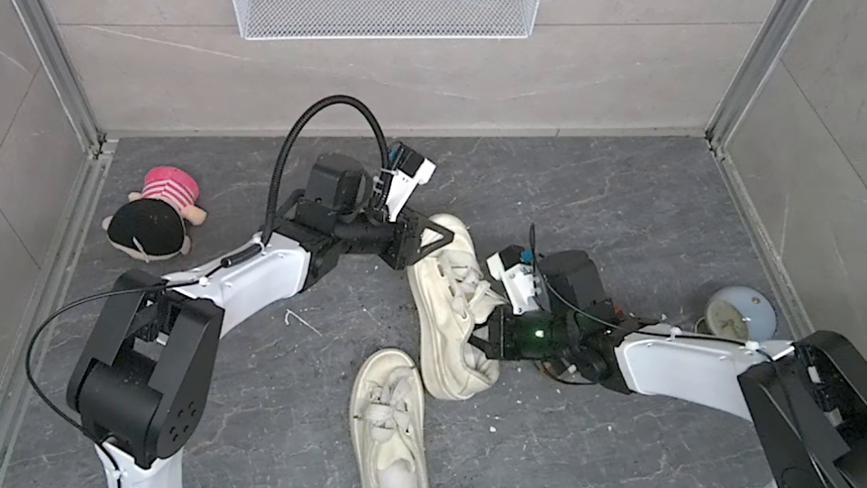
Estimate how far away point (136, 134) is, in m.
1.244
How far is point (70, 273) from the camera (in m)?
1.058
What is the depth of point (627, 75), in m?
1.171
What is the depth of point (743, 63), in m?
1.148
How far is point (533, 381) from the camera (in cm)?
92.6
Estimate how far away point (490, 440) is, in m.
0.878
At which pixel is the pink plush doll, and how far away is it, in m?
(157, 218), 1.001 m
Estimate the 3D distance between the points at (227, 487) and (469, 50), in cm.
78.2
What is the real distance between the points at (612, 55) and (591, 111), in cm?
14.6
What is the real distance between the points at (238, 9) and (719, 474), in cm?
89.4
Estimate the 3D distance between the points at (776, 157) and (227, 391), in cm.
98.1
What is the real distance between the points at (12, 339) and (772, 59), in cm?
132.1
